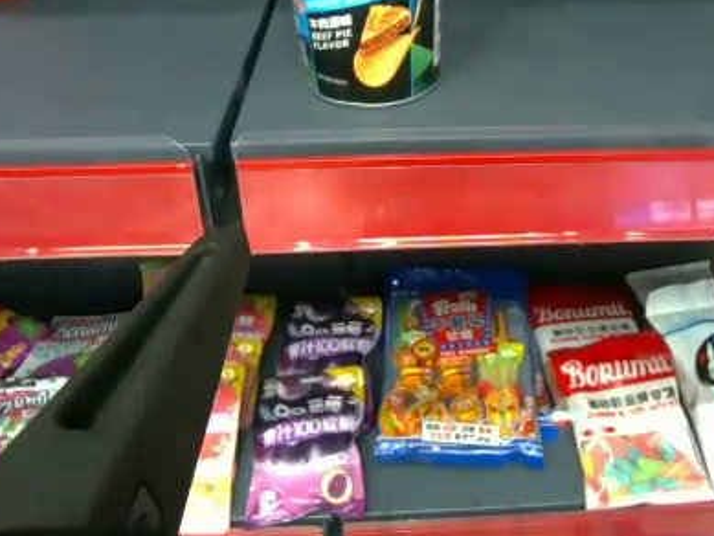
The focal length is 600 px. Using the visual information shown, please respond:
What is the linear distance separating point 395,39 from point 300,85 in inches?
2.27

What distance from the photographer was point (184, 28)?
34.8 centimetres

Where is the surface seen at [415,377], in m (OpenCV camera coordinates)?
(0.060, 0.111, 0.602)

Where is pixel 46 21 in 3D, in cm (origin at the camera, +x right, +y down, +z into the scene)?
(-17.4, -14.0, 36.9)

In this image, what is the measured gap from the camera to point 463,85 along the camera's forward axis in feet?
0.919

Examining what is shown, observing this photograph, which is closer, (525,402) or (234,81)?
(234,81)

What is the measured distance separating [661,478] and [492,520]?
16.5 cm

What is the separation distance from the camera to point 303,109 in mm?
275

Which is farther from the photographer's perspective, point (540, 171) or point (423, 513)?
point (423, 513)

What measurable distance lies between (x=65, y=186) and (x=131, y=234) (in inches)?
1.26

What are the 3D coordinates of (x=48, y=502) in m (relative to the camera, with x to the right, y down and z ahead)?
(-0.034, 0.026, 0.072)

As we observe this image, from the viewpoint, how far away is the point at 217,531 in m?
0.553

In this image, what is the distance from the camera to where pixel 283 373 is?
2.127ft

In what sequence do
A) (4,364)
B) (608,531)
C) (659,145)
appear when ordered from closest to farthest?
(659,145) < (608,531) < (4,364)

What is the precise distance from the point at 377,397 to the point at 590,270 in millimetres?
304

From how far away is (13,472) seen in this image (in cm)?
7.6

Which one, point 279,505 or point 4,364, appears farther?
point 4,364

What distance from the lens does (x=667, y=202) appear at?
0.242 meters

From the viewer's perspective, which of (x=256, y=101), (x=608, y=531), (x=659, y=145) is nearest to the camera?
(x=659, y=145)

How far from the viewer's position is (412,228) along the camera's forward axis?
0.837 feet

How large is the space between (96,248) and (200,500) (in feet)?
1.200

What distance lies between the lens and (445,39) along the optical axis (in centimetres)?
31.7

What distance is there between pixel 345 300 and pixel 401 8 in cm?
47.2
